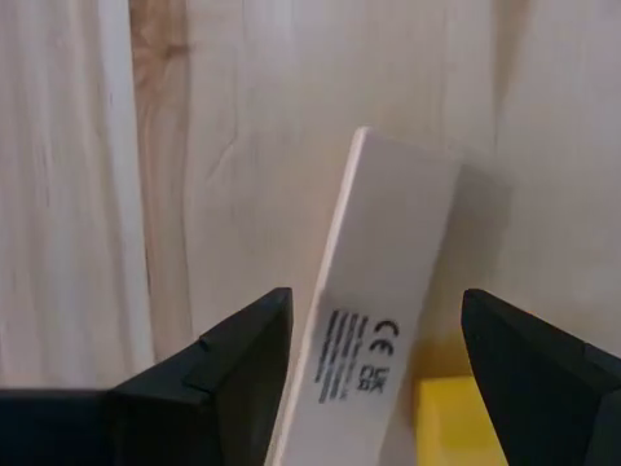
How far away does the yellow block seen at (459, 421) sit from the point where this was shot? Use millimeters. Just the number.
107
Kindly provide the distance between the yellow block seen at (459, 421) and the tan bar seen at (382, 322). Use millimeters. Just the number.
33
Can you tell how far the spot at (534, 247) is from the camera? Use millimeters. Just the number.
124
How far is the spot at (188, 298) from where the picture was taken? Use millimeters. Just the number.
127
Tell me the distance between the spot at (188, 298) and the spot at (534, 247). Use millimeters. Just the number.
106
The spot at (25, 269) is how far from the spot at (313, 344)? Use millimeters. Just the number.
85
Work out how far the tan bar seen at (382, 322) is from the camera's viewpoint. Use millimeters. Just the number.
116
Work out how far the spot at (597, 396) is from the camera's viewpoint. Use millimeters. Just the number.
58
